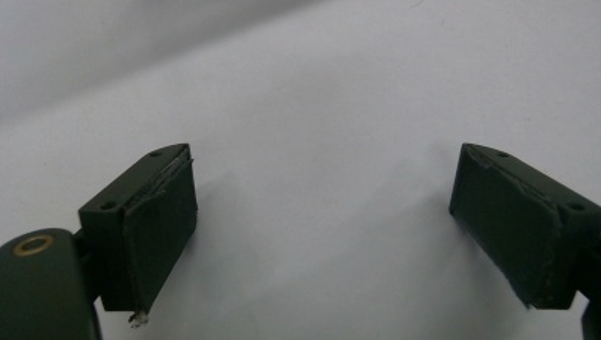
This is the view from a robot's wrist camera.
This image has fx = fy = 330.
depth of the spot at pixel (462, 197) around 3.6 inches
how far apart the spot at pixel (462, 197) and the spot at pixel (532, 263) around 1.1 inches
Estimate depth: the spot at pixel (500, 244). around 3.0 inches
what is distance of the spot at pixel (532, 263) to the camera around 2.7 inches
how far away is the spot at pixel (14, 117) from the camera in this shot around 4.9 inches
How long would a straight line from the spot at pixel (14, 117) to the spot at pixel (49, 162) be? around 1.1 inches
